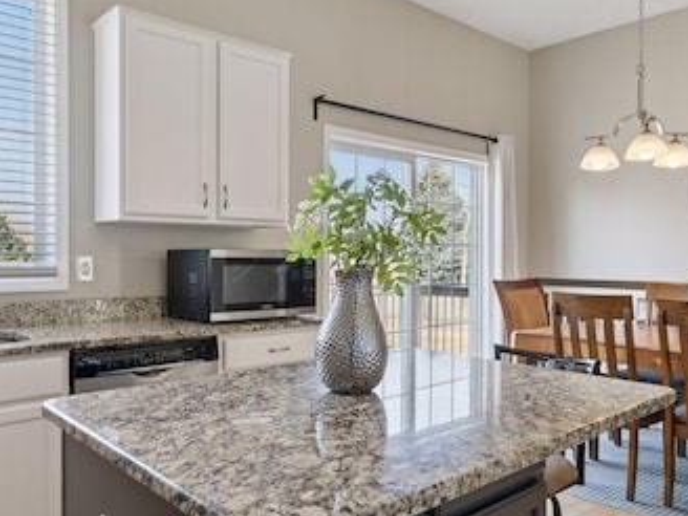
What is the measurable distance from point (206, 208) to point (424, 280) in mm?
2158

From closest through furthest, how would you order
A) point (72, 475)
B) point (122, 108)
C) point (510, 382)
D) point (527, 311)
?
point (72, 475) < point (510, 382) < point (122, 108) < point (527, 311)

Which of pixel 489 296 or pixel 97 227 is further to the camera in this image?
pixel 489 296

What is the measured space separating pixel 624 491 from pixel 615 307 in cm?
96

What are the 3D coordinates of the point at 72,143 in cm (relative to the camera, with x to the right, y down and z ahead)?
(-124, -52, 286)

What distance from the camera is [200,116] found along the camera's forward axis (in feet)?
9.74

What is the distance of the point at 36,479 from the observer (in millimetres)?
2218

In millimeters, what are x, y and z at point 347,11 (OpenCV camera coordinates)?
(17, -1588, 4076)

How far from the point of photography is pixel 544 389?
1.53m

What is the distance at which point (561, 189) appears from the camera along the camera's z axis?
5.47 metres

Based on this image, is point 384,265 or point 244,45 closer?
point 384,265

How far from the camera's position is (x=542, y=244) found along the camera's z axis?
5.60m

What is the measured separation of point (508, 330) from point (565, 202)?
1.81 m

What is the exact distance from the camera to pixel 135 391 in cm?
149

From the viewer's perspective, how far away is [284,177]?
3335 mm

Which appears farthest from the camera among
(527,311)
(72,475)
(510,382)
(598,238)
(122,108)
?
(598,238)

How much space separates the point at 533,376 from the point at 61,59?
2438 millimetres

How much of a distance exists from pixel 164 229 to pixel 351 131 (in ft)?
4.85

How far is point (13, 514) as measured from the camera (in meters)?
2.17

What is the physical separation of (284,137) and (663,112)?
3.20m

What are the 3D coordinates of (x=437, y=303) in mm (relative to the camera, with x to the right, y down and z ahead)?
(709, 345, 4828)

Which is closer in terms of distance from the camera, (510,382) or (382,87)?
(510,382)

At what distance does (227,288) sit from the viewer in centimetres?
289
